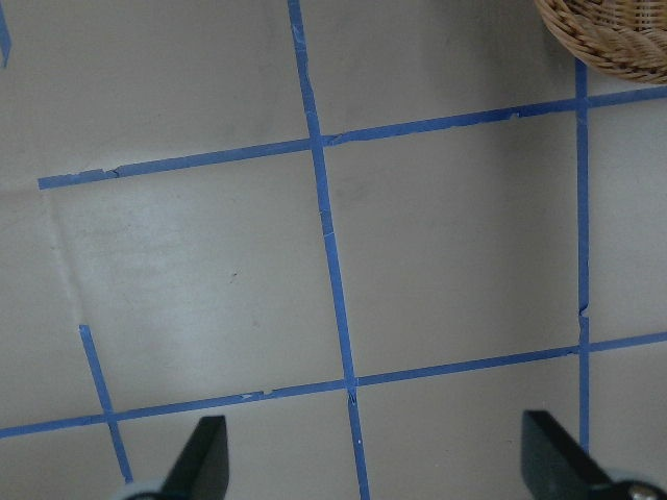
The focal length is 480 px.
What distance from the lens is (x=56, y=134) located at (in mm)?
417

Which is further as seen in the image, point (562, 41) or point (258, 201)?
point (258, 201)

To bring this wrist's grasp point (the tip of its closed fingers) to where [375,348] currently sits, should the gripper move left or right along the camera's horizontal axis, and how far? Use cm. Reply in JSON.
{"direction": "right", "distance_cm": 2.8}

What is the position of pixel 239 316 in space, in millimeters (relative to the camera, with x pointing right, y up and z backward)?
(-92, -63, -465)

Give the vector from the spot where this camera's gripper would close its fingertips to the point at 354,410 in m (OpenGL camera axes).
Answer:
(0.008, -0.107, -0.335)

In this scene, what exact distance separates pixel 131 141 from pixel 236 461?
0.336 meters

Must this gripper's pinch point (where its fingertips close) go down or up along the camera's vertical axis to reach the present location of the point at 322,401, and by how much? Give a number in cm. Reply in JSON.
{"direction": "down", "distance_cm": 9.6}

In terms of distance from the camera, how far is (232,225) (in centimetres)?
44.2

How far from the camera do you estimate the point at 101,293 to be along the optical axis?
0.455 m

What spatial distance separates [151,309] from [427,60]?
337mm

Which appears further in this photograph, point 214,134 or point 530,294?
point 530,294

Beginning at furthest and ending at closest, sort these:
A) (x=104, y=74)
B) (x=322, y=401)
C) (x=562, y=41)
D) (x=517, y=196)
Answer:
(x=322, y=401) > (x=517, y=196) > (x=104, y=74) > (x=562, y=41)

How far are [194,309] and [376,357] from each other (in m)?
0.183

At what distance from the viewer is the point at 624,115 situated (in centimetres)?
42.8

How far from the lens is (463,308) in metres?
0.470

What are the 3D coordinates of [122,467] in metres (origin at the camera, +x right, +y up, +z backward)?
(-0.222, -0.227, -0.504)

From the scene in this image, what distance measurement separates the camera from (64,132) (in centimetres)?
41.7

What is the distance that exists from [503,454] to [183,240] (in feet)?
1.302

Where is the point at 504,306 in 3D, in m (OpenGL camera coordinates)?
(0.165, -0.055, -0.472)

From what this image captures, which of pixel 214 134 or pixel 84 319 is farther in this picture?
pixel 84 319

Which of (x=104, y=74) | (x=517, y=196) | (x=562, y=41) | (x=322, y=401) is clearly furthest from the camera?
(x=322, y=401)

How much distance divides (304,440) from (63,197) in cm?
33.0

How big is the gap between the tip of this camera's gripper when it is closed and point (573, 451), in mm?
63

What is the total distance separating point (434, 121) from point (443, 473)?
36.5 cm

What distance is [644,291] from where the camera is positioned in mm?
473

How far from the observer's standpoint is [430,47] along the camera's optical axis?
1.341 feet

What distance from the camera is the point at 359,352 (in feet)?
1.571
